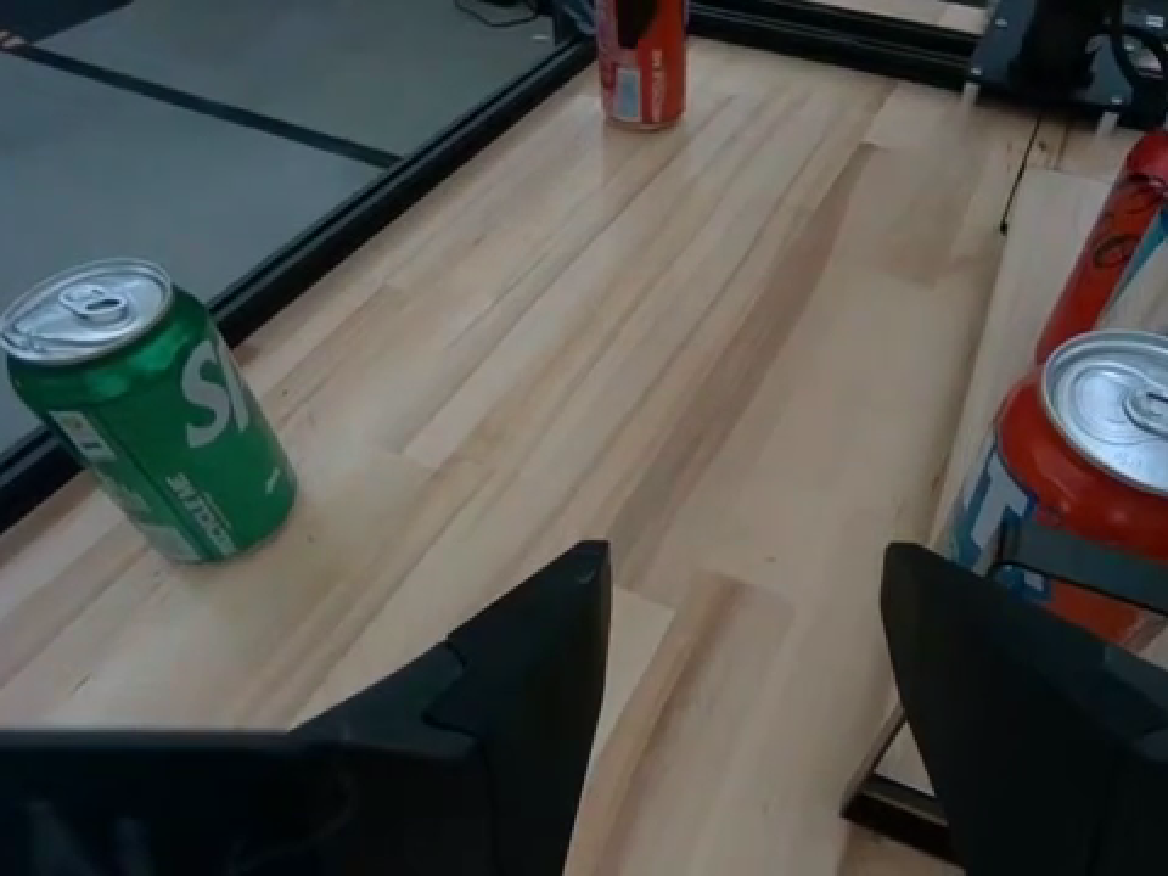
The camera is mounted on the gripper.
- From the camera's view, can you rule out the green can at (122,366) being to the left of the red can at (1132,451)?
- no
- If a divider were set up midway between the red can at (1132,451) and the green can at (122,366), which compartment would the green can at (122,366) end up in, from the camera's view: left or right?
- left
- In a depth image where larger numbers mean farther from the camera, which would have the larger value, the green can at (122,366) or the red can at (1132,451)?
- the green can
